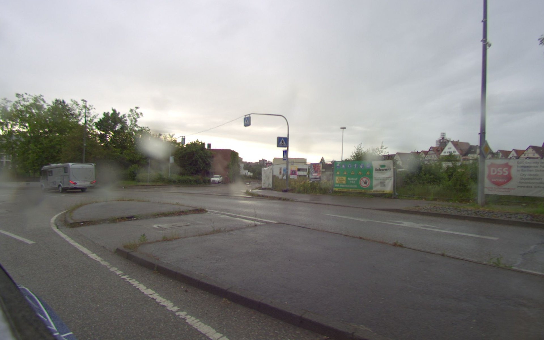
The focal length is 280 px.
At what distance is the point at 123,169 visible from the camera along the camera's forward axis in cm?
4248

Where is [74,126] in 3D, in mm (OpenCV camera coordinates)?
(-29836, -6379, 43760)

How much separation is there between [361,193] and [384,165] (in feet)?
6.35

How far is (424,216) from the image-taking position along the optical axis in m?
9.00

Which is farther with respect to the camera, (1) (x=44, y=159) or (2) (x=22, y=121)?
(2) (x=22, y=121)

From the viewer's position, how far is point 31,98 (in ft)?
155

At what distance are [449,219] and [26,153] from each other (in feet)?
172

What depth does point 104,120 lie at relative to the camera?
132 ft

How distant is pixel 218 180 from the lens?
5629 centimetres

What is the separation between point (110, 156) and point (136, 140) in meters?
4.26

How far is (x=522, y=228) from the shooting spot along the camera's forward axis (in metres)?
7.13

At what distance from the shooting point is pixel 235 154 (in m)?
69.5

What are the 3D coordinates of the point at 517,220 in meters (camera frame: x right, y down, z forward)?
(6.57, 1.32, 7.45)

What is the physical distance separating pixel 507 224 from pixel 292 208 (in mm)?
6660

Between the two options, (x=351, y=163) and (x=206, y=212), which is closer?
(x=206, y=212)

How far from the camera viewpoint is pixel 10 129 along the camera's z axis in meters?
46.4

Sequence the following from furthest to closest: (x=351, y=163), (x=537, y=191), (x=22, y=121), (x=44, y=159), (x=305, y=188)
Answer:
(x=22, y=121)
(x=44, y=159)
(x=305, y=188)
(x=351, y=163)
(x=537, y=191)

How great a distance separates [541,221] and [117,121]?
143 ft

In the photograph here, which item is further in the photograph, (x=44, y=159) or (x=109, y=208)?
(x=44, y=159)

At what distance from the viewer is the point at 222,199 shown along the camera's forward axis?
1593 cm

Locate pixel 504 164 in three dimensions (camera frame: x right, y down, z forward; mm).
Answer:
(10060, -176, 12003)

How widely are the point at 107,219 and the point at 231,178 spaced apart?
2207 inches

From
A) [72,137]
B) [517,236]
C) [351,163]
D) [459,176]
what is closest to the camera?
[517,236]
